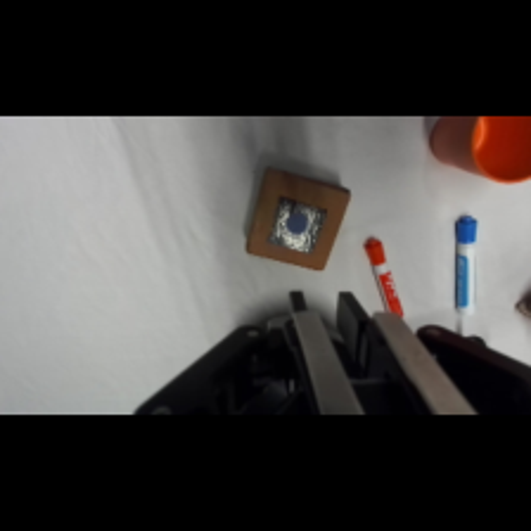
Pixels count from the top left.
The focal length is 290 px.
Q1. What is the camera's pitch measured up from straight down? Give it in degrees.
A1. 20

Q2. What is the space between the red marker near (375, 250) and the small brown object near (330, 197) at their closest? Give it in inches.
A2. 2.0

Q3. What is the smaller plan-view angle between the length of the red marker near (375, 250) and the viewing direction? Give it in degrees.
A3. 24

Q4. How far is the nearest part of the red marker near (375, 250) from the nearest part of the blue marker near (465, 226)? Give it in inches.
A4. 2.6

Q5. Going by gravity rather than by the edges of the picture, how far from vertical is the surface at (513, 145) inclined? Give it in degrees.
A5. 16

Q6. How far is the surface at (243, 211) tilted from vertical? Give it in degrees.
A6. 90

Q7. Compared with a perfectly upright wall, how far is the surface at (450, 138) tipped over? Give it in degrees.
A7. 9

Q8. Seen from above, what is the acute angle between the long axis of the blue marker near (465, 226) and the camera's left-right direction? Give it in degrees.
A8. 78

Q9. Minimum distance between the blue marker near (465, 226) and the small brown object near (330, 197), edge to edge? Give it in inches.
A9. 5.5

